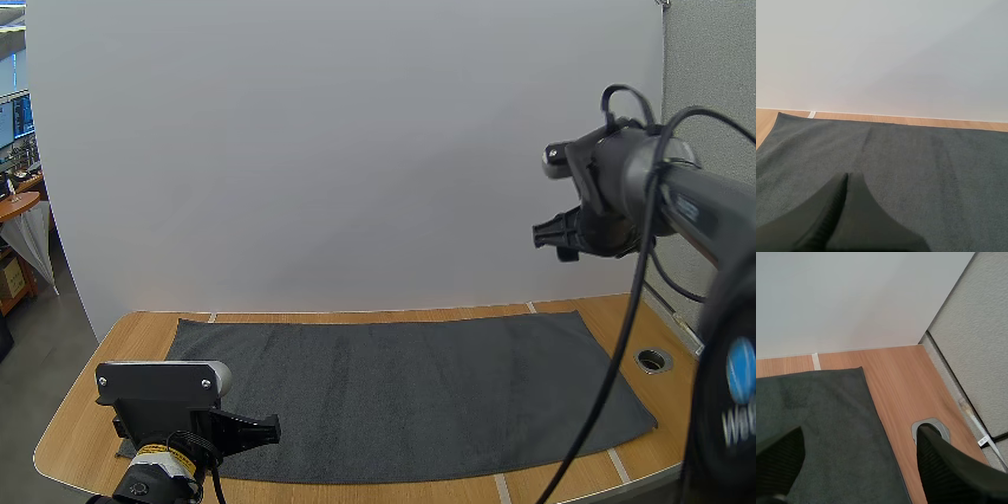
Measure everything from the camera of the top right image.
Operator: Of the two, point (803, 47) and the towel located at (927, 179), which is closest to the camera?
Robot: The towel located at (927, 179).
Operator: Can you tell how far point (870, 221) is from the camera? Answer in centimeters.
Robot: Approximately 6.7 centimeters.
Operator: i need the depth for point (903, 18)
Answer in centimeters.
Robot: Approximately 39.6 centimeters.
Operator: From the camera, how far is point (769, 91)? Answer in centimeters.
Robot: Approximately 46.7 centimeters.
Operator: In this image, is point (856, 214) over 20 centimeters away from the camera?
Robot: No.
